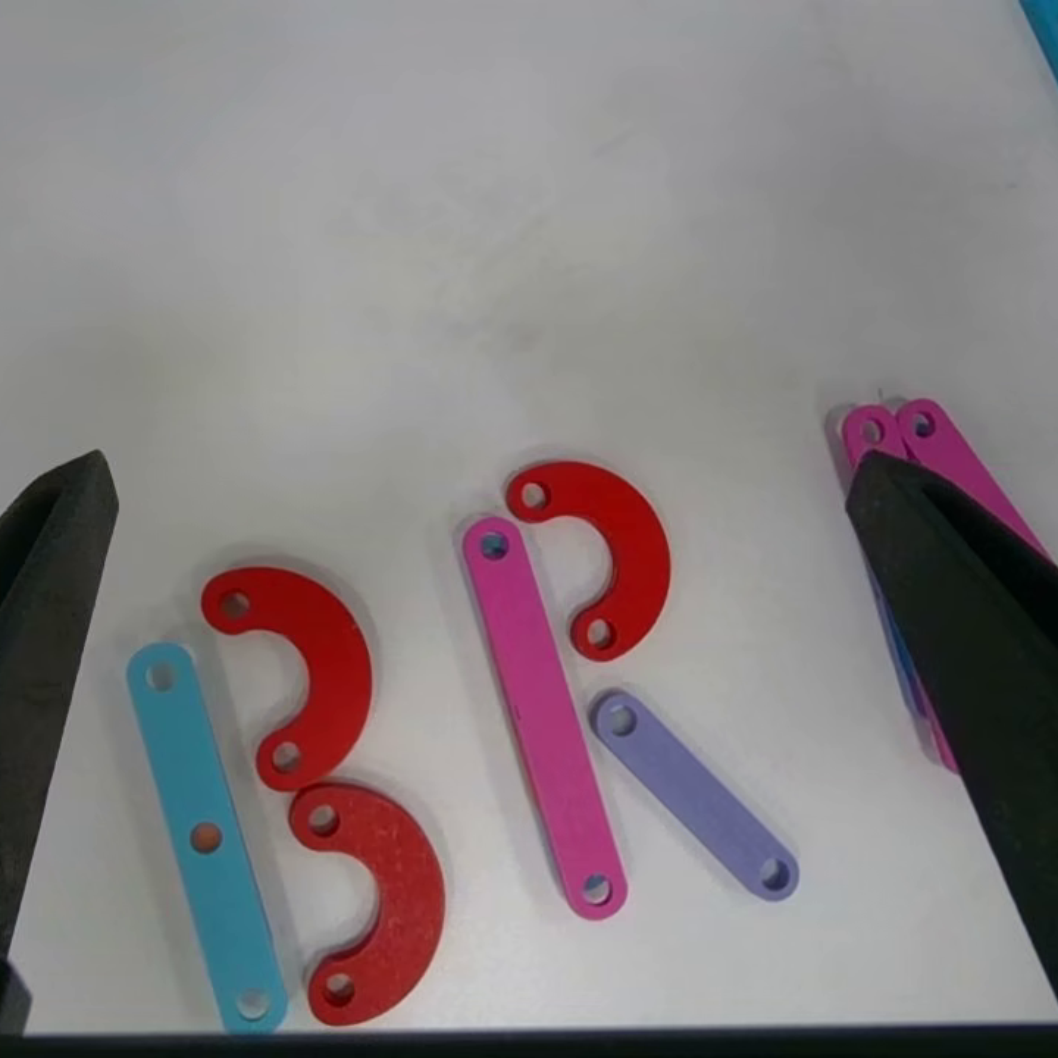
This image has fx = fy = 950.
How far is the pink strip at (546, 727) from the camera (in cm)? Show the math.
Physical span ≈ 13.2 cm
Opposite edges: (485, 518), (602, 917)
Span in the image = √((602 − 485)² + (917 − 518)²) = 416 px
Distance = focal length × physical span / span in the image = 950 × 13.2 / 416 = 30.1 cm
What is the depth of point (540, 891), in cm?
30.4
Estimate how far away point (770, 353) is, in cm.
34.1
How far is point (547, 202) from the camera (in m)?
0.341
